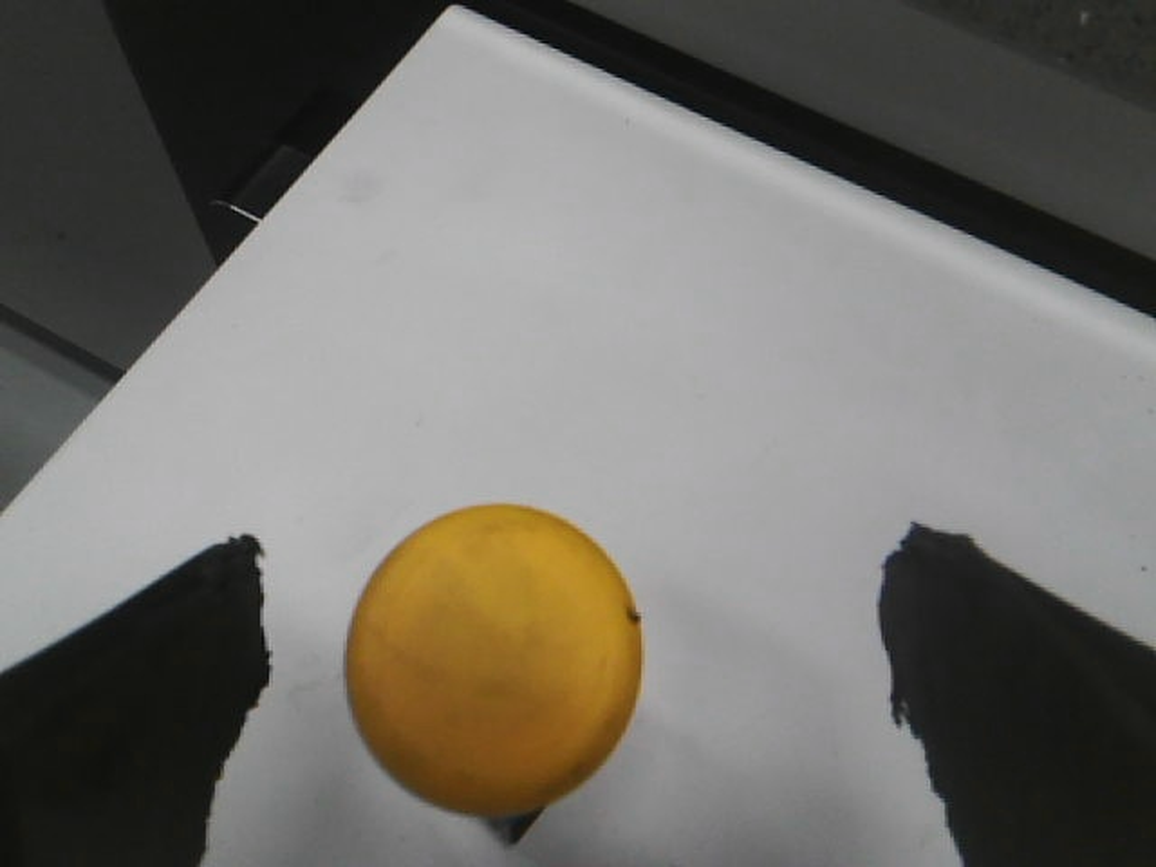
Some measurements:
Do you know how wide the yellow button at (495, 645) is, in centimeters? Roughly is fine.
About 4 cm.

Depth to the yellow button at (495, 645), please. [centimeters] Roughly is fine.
11 cm from the camera.

